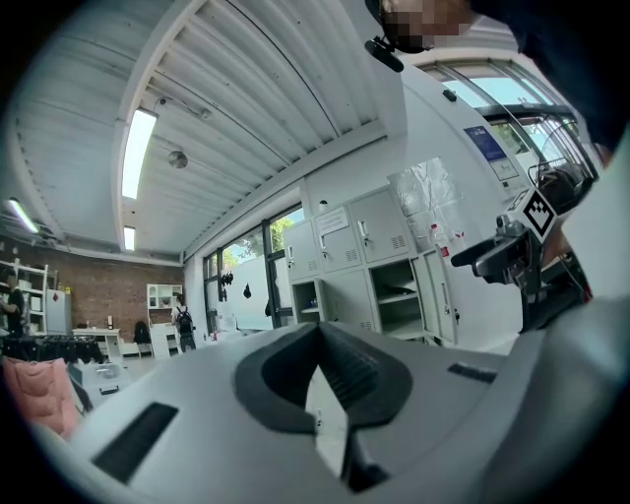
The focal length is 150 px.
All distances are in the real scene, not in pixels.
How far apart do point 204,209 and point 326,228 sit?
95.60 inches

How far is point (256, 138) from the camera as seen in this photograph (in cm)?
131.5

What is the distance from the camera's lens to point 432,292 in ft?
1.865

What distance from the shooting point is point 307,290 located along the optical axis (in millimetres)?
1232

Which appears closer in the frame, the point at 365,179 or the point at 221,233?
the point at 365,179

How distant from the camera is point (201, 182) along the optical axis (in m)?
1.660

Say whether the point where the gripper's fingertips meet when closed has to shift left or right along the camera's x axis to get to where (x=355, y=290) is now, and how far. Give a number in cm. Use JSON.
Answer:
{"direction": "right", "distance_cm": 24.1}

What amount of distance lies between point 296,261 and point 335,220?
0.417 m

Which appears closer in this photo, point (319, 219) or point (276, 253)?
point (319, 219)

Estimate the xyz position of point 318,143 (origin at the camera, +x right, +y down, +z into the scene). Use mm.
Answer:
(39, -1283, 1538)

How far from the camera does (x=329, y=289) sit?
96.4 centimetres

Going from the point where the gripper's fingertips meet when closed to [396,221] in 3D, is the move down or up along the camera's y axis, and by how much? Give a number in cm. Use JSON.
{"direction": "up", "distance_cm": 22.7}

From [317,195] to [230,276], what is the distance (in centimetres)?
244.2

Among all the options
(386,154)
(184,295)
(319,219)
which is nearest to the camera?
(319,219)

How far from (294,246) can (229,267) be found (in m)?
2.498

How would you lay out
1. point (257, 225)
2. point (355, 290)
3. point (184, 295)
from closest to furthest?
point (355, 290) → point (257, 225) → point (184, 295)

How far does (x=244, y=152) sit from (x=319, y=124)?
89.4 cm

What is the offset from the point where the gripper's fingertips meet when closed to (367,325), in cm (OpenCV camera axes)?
(30.5, 39.1, 69.8)

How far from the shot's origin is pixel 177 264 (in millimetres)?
3425

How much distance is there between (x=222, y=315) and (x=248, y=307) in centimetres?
60.5

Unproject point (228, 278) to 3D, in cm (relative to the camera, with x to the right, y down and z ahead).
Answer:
(-183.0, 57.3, 287.5)

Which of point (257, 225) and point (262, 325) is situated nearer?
point (262, 325)

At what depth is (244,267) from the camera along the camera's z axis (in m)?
2.646

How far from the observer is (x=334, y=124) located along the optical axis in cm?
131.9

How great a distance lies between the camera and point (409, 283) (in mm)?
872

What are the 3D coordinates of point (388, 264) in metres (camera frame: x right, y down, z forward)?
(0.426, 0.077, 0.814)

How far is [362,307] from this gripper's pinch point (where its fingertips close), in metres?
0.834
